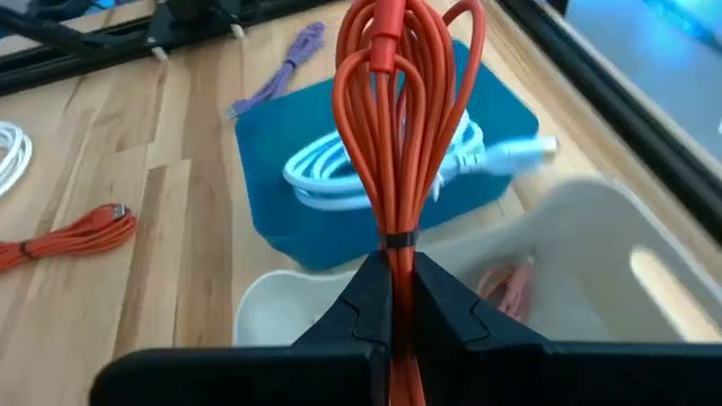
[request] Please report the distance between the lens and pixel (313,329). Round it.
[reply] 6 cm
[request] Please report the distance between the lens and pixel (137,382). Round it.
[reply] 4 cm
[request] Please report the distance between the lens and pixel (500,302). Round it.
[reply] 22 cm
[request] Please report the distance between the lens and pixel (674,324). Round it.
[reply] 16 cm
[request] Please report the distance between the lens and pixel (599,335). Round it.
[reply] 21 cm
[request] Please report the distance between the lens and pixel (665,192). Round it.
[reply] 25 cm
